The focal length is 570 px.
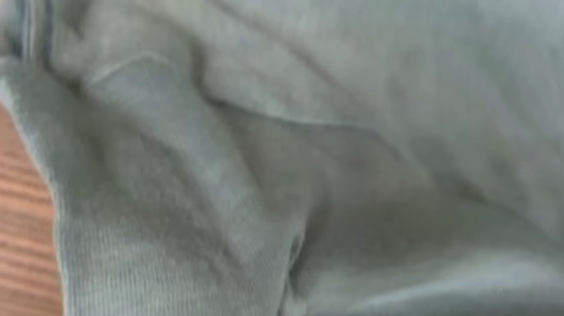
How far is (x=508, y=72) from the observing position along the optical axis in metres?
0.26

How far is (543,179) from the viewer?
272 millimetres

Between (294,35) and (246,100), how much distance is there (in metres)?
0.03

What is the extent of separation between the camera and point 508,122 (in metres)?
0.26

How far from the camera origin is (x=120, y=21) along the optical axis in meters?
0.22

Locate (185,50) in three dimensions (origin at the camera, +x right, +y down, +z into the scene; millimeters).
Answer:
(-38, -43, 223)

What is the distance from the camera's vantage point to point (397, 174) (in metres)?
0.26

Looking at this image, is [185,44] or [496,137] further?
[496,137]

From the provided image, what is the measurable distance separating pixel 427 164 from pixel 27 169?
6.87 inches

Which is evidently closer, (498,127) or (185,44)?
(185,44)

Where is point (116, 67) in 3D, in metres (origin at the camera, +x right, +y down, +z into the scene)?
(-0.065, -0.035, 0.218)

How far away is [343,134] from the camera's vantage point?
0.811 feet

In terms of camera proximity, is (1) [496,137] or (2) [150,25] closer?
(2) [150,25]

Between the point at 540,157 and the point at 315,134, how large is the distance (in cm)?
10.9

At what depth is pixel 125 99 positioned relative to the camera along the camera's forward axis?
21.8 cm

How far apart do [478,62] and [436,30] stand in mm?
25

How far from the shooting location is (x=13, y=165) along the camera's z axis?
0.764 ft
